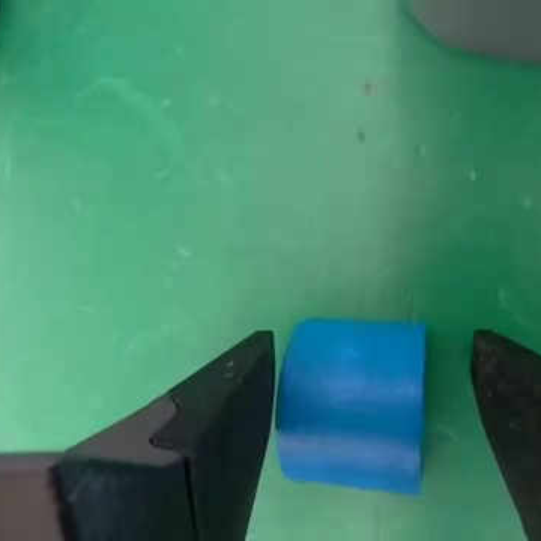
what move, relative to the hand itself, reaches the blue cube at (352, 404)
Give it in cm.
left 0.6 centimeters; down 0.0 centimeters; back 1.7 centimeters
